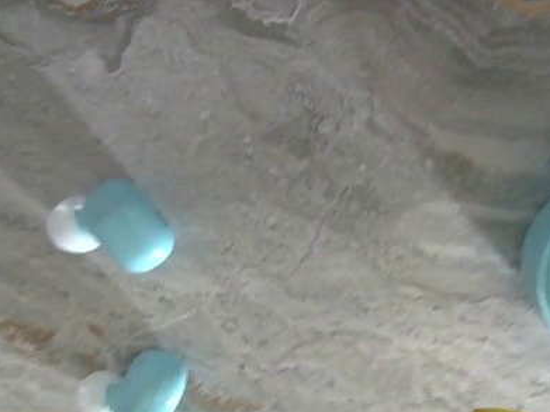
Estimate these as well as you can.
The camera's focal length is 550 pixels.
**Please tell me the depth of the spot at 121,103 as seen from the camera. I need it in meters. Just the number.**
0.122

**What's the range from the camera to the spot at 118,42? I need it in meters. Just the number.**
0.119

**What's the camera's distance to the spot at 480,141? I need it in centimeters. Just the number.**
12.4

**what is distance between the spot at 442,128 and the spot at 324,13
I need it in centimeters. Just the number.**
3.6

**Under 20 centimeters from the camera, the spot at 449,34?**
yep

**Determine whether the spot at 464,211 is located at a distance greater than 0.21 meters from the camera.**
nope

